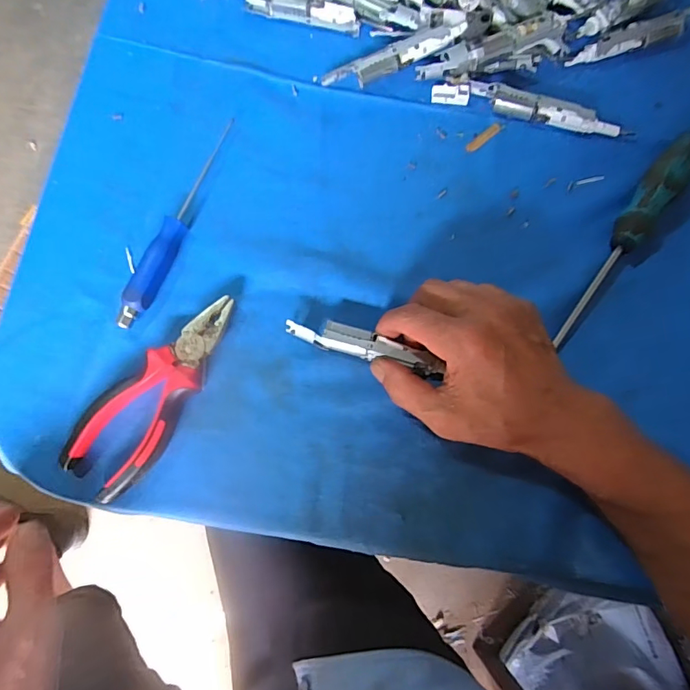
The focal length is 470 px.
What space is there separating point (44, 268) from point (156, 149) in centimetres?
13.1

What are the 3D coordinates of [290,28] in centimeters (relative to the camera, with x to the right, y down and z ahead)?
(-4.9, -28.5, 42.5)

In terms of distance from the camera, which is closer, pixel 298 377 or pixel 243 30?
pixel 298 377

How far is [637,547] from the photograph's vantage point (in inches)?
11.57

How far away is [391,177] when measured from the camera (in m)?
0.39

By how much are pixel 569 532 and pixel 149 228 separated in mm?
383

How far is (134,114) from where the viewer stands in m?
0.40

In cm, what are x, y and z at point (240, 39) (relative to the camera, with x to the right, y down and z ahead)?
(-9.4, -27.5, 42.5)

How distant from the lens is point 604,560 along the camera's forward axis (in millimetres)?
315

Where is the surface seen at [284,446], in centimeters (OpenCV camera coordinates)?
(-4.3, 7.2, 33.5)

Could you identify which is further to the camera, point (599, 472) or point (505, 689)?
point (505, 689)

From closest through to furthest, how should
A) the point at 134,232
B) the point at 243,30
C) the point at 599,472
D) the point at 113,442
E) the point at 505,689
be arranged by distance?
1. the point at 599,472
2. the point at 113,442
3. the point at 134,232
4. the point at 243,30
5. the point at 505,689

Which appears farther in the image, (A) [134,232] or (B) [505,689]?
(B) [505,689]

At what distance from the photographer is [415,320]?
30.0 cm

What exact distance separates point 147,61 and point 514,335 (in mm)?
390

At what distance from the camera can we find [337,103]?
40.5 cm

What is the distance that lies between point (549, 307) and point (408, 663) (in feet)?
1.04

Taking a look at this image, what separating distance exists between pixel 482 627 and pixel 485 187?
813 mm

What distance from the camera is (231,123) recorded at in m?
0.40

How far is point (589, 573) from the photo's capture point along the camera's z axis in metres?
0.31

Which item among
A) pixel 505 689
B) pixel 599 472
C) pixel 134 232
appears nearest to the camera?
pixel 599 472

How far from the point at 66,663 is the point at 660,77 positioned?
925 millimetres

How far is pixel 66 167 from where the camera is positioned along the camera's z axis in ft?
1.27
